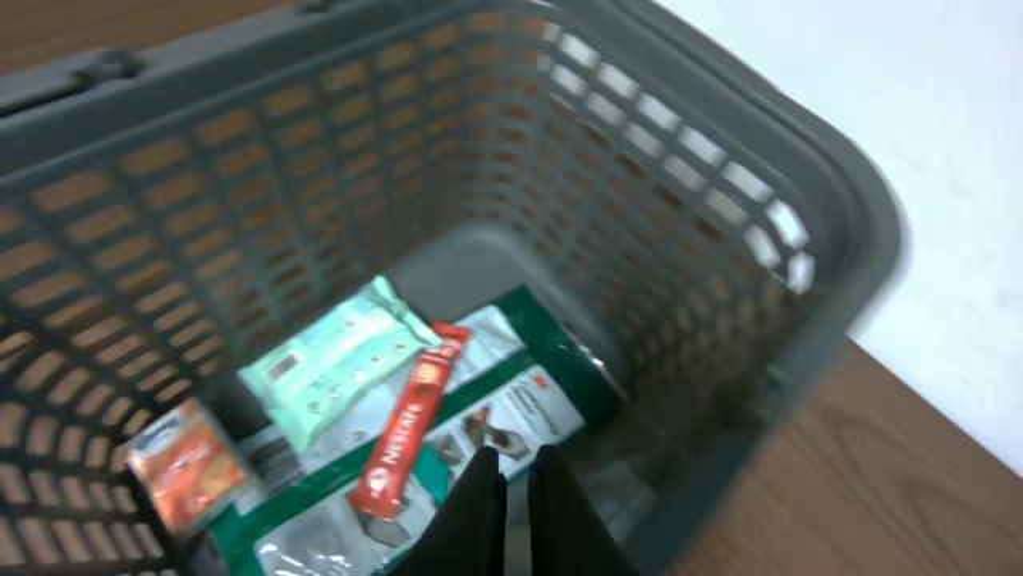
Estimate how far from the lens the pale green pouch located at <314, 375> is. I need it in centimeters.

39.0 cm

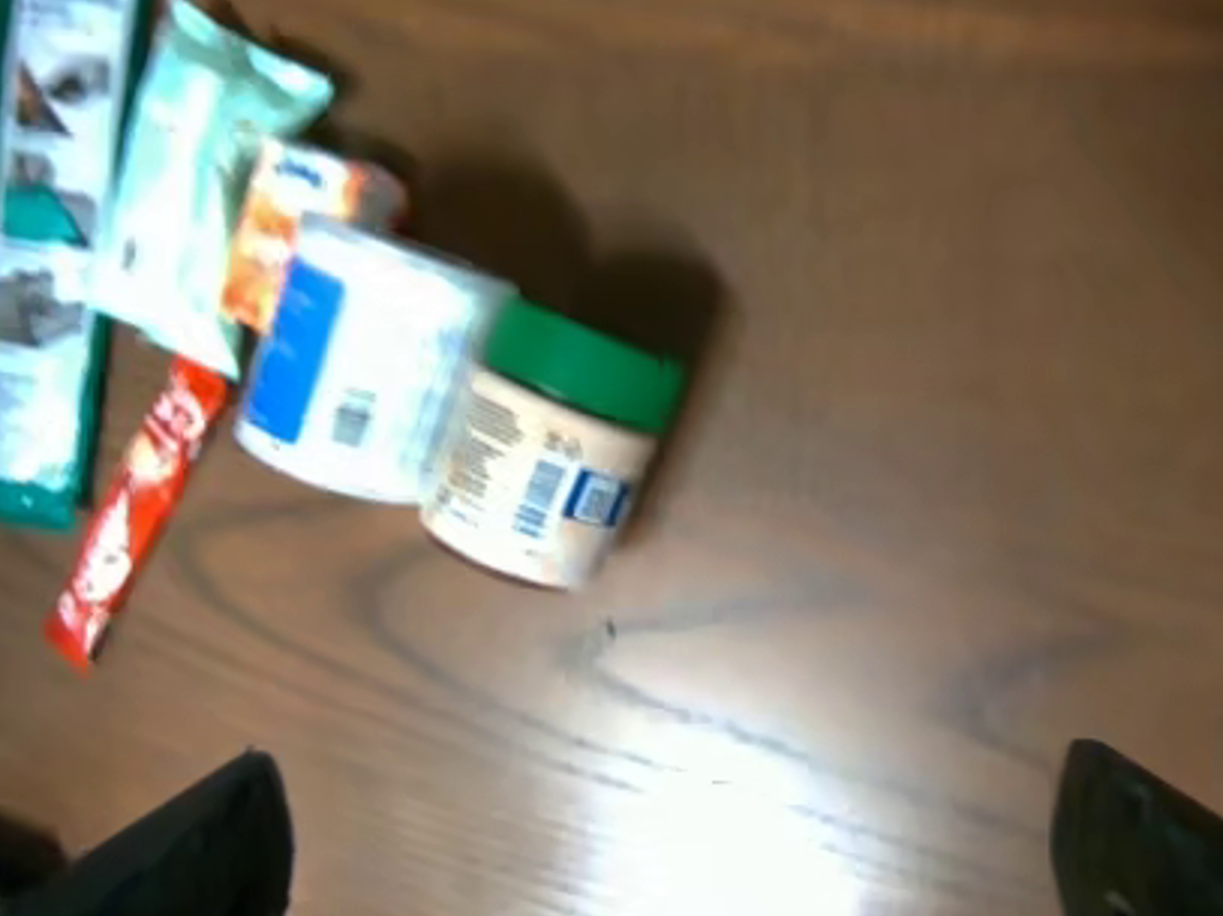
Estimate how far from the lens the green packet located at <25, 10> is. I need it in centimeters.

42.5 cm

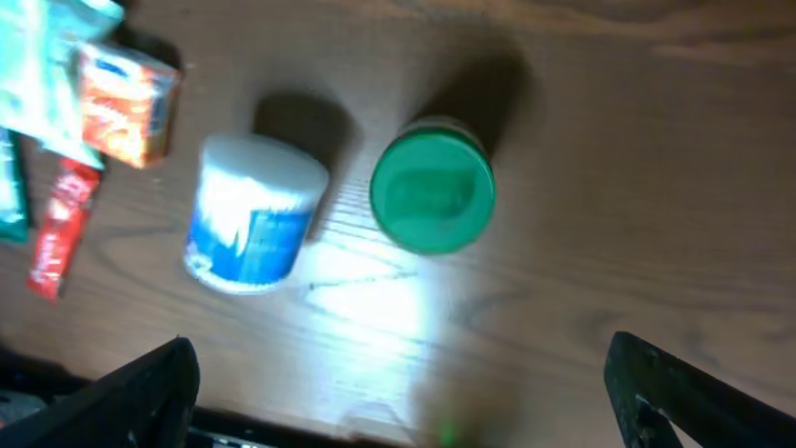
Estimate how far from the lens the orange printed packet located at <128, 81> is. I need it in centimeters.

26.7 cm

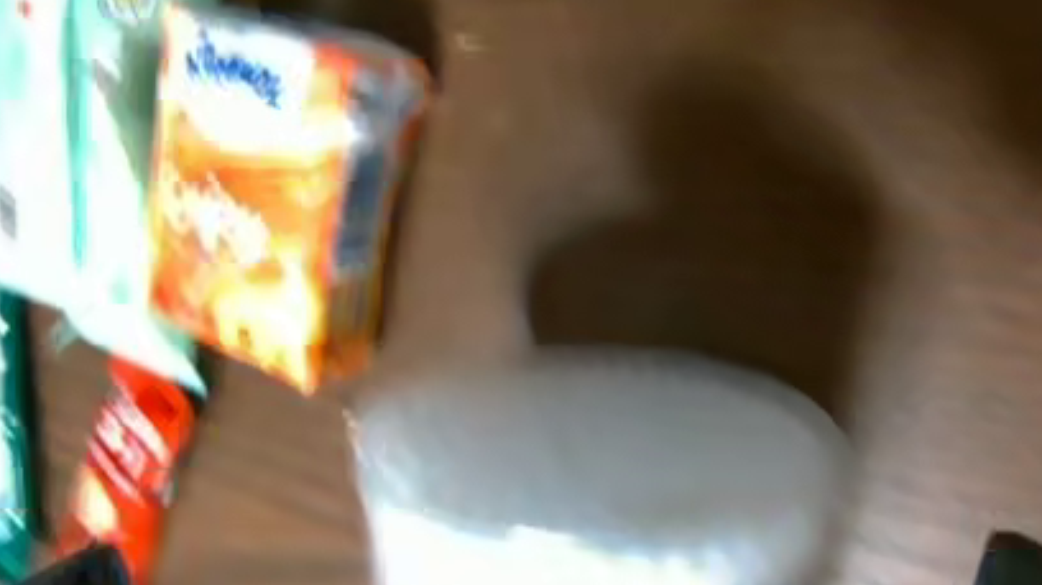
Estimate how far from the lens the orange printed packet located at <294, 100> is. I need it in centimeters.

16.5 cm

